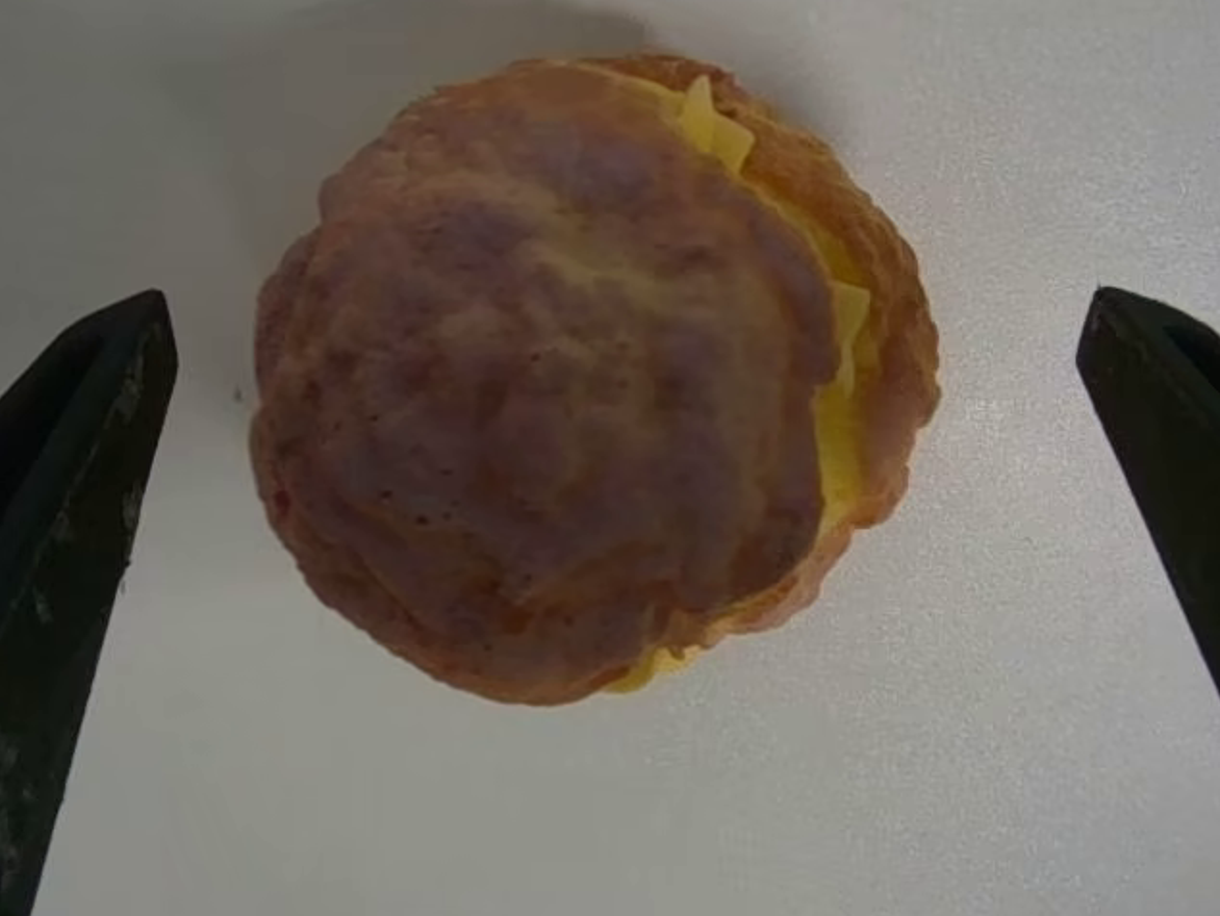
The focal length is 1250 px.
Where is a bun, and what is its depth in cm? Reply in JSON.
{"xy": [591, 376], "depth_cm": 11.3}
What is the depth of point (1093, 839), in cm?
19.5
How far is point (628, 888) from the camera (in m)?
0.20
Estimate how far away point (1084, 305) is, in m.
0.17
